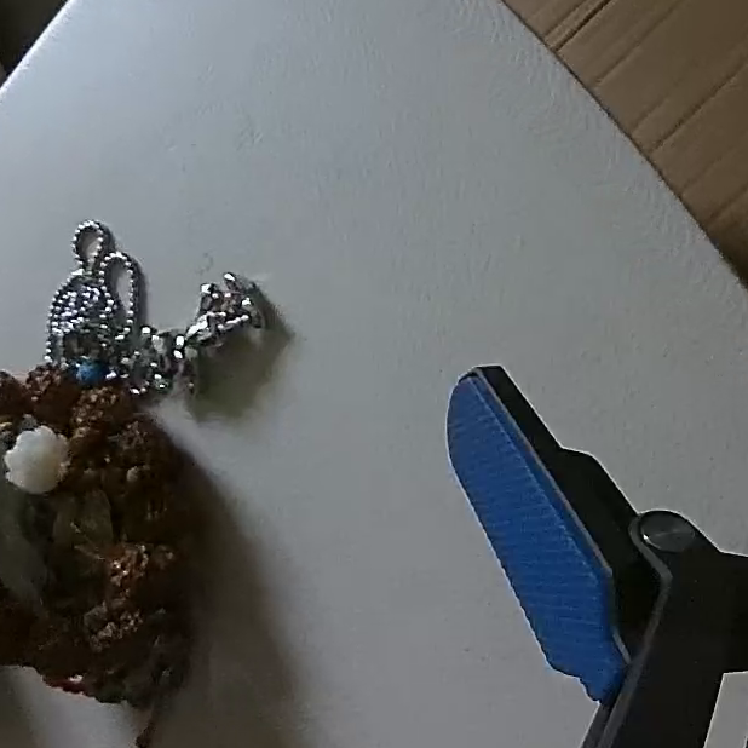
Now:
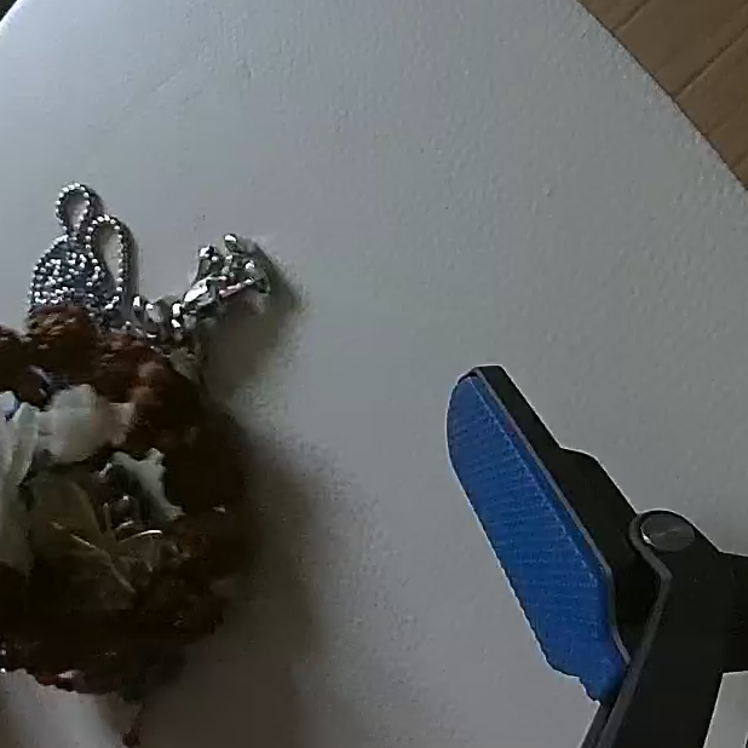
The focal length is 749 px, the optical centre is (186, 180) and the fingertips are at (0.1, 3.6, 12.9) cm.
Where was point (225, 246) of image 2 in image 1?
[225, 283]
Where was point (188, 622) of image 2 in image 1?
[188, 634]
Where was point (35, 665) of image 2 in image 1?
[43, 667]
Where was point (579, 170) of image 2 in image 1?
[550, 214]
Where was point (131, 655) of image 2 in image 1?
[139, 662]
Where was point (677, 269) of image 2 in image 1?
[641, 307]
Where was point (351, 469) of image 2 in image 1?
[335, 493]
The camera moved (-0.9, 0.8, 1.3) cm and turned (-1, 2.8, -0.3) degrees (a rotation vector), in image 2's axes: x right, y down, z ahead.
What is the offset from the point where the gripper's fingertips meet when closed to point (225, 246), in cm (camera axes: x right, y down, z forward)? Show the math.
In image 1: (225, 283)
Lens distortion: small
Without the rotation = (225, 283) rotated by (1, -2.8, 0.3) degrees = (188, 270)
Parallax in x = 188 - 225 = -37 px
Pixels from centre = 188 - 186 = 2 px
Depth = (focal length · move right - pixels from centre · move ahead) / parallax = (749 · (-0.9) - 2 · 1.3) / (-37) = (-674.1 - 2.6) / (-37) = -676.7 / (-37) = 18.3 cm
Right of the camera = (x - centre x) · depth / focal length = (225 - 186) · 18.3 / 749 = 1.0 cm
Down from the camera = (y - centre y) · depth / focal length = (246 - 180) · 18.3 / 749 = 1.6 cm
From the fingertips = (right, down, depth) - fingertips = (1.0, 1.6, 18.3) - (0.1, 3.6, 12.9) = (0.9, -2.0, 5.4) cm
Between the fingers? no
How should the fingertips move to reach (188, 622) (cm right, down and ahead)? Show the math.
In image 1: (188, 634)
Lens distortion: noticeable, but triangulation still works here
Without the rotation = (188, 634) rotated by (1, -2.8, 0.3) degrees = (149, 617)
Parallax in x = 149 - 188 = -39 px
Pixels from centre = 149 - 186 = -37 px
Depth = (focal length · move right - pixels from centre · move ahead) / parallax = (749 · (-0.9) - (-37) · 1.3) / (-39) = (-674.1 - (-48.1)) / (-39) = -626 / (-39) = 16.1 cm
Right of the camera ≈ 0.0 cm
Down from the camera ≈ 10.9 cm
From the fingertips = (right, down, depth) - fingertips = (0.0, 10.9, 16.1) - (0.1, 3.6, 12.9) = (-0.1, 7.3, 3.2) cm
Between the fingers? no
